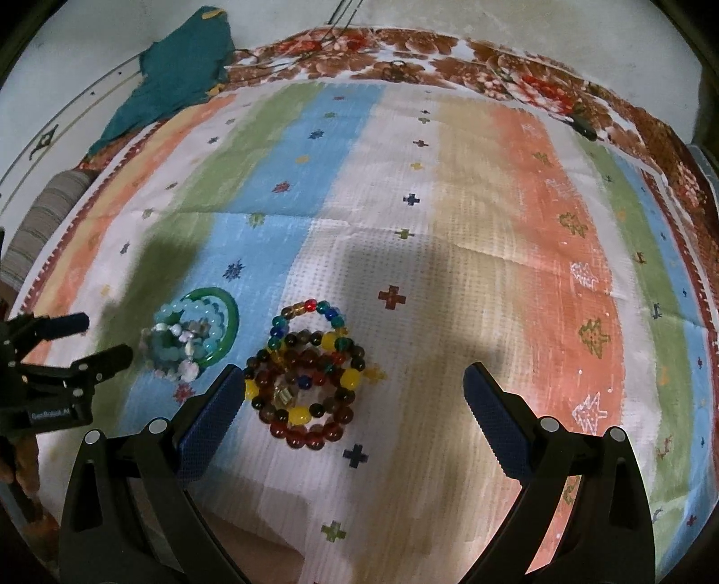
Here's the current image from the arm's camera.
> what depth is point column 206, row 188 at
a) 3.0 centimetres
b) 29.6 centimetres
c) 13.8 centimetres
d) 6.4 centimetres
b
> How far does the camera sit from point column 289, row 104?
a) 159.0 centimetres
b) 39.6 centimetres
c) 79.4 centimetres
b
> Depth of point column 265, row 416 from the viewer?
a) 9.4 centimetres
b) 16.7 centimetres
b
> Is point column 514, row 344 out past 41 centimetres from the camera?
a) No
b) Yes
a
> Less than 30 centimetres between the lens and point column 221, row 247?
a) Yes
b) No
a
